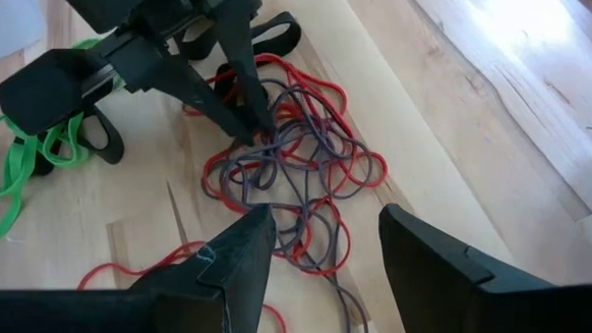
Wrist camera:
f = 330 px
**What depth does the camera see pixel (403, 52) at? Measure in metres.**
I'd say 0.244 metres.

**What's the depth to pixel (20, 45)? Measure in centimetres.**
Looks like 27.7 centimetres.

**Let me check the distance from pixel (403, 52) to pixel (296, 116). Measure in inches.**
Just about 3.8 inches.

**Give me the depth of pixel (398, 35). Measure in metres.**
Pixel (398, 35) sits about 0.250 metres away.

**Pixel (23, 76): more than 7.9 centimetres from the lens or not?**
yes

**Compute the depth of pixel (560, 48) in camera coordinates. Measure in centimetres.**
Roughly 23.4 centimetres.

